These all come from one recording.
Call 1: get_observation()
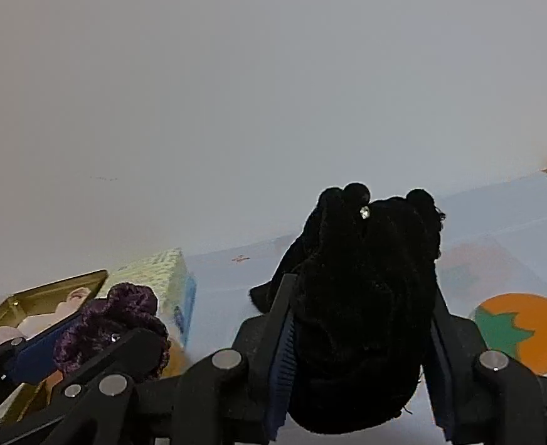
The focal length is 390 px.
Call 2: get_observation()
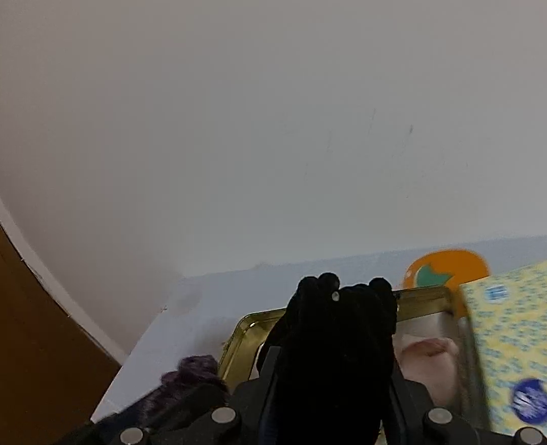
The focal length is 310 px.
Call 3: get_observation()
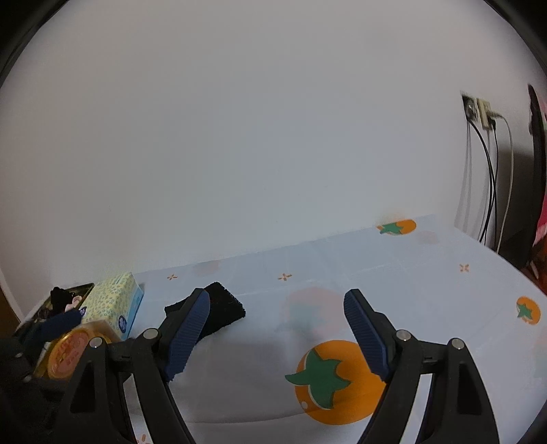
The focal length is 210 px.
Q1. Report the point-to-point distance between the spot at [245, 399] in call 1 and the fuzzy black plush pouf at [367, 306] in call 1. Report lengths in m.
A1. about 0.036 metres

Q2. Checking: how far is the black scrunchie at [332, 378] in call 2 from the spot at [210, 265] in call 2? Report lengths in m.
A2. about 0.339 metres

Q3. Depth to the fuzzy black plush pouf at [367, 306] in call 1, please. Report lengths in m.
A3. about 0.089 metres

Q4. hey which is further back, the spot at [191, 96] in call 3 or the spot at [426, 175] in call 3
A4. the spot at [426, 175] in call 3

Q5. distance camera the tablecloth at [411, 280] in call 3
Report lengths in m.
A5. about 0.227 metres

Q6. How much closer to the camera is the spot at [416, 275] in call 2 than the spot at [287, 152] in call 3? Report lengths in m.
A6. 0.068 metres

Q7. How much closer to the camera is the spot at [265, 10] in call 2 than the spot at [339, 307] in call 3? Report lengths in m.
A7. 0.032 metres

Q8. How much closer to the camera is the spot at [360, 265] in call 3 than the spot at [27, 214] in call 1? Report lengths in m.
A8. 0.254 metres

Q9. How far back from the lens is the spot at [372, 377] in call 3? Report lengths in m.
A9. about 0.131 metres

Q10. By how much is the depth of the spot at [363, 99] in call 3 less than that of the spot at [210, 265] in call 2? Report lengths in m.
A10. 0.124 metres

